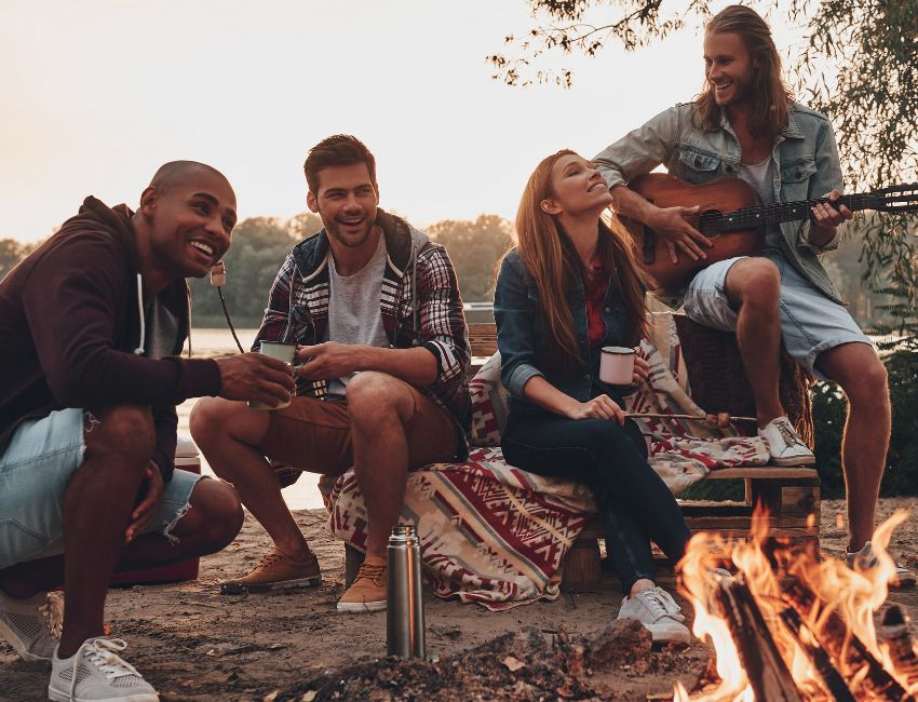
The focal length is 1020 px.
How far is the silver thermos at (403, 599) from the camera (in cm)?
301.8
